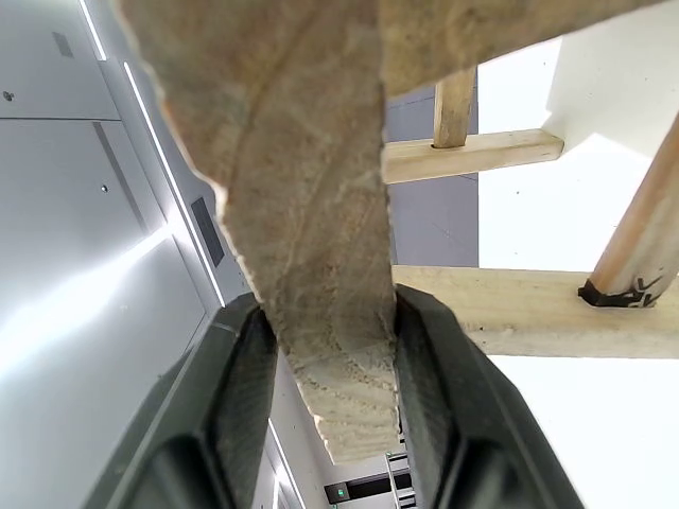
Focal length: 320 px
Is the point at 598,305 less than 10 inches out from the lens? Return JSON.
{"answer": true}
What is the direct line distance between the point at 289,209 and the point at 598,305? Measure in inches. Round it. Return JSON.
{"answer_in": 4}
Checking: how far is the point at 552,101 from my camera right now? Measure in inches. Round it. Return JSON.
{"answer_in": 10}
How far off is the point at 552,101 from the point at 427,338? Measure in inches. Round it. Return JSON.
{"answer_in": 11}
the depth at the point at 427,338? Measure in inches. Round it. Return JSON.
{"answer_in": 3}
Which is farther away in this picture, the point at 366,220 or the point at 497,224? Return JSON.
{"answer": "point at 497,224"}
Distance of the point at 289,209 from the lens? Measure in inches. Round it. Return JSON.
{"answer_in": 3}
